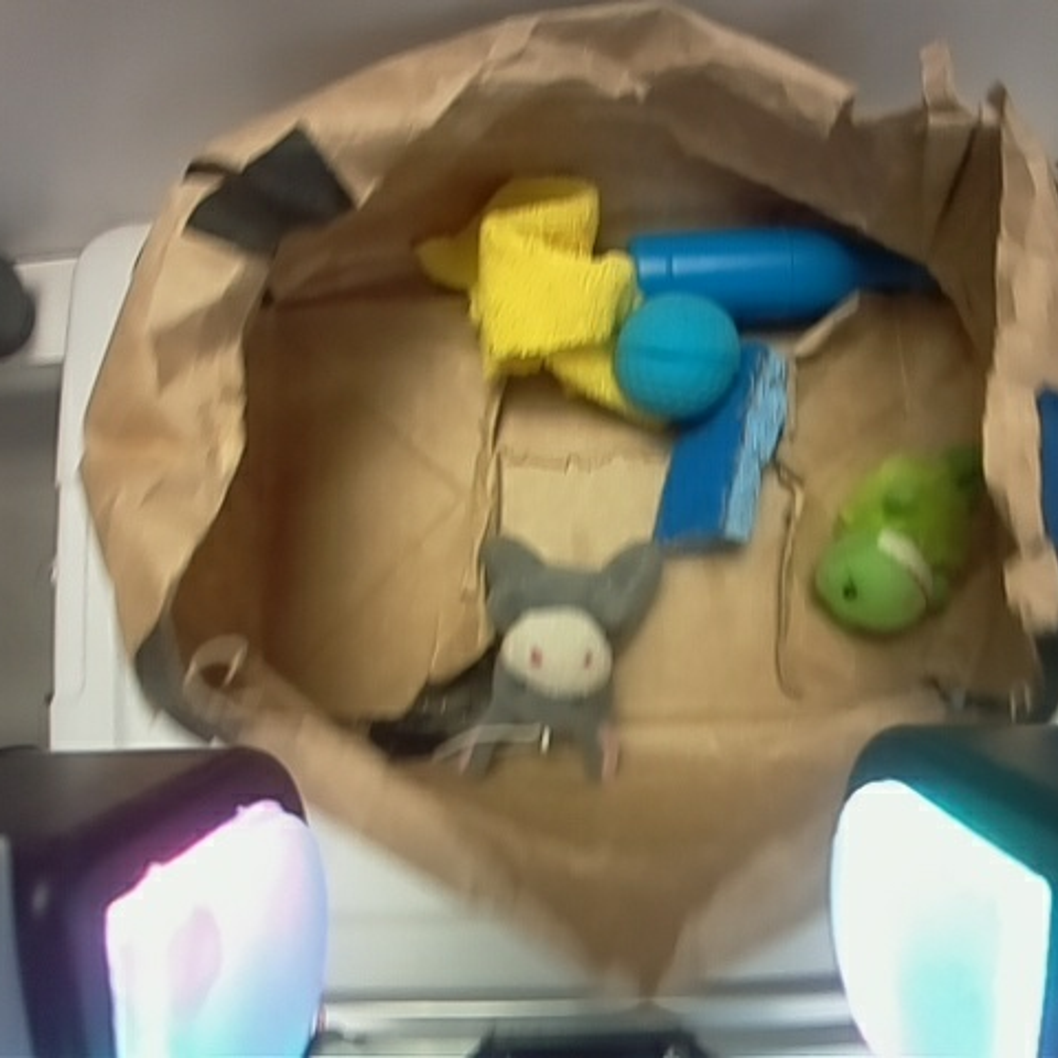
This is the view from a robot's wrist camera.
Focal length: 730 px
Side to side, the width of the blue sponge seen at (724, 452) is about 3 cm.
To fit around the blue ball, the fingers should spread 4 cm.
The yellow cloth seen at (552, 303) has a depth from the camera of 22 cm.
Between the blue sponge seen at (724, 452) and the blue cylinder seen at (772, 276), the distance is 7 cm.
